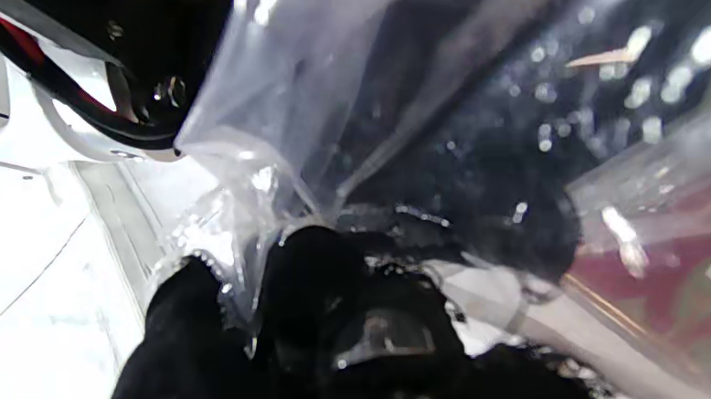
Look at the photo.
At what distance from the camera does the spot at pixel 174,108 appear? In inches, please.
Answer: 5.7 inches
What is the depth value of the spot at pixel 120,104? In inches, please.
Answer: 5.3 inches
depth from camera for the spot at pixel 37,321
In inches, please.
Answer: 30.7 inches
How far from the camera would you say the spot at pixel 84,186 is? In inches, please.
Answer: 34.7 inches
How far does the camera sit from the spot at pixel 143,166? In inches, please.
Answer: 32.9 inches
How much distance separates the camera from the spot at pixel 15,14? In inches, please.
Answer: 3.9 inches
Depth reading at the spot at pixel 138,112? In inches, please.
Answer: 5.5 inches
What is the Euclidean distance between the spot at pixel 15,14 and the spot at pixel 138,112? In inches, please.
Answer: 1.7 inches
